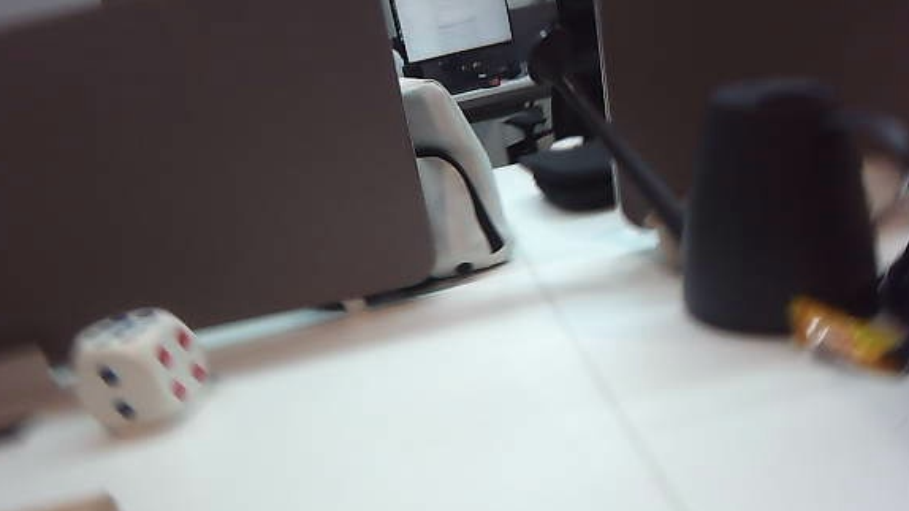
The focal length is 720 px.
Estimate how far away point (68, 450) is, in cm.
63.0
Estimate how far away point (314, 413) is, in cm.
58.1
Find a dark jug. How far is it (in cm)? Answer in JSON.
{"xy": [775, 228], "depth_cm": 50.2}
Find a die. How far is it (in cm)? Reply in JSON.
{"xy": [138, 359], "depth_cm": 59.6}
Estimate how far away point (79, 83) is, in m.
0.659
